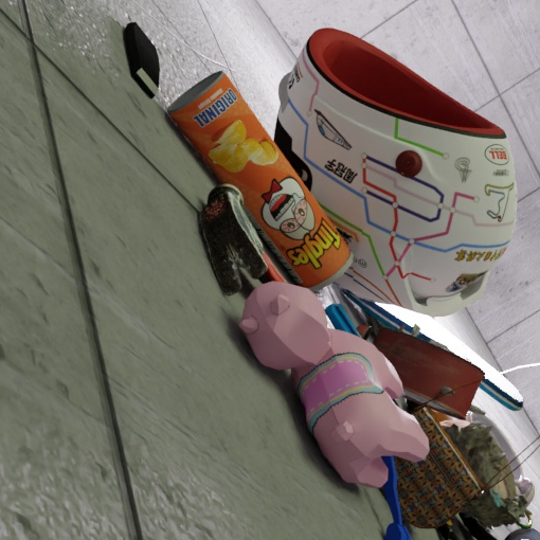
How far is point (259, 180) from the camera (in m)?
0.874
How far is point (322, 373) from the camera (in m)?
0.652
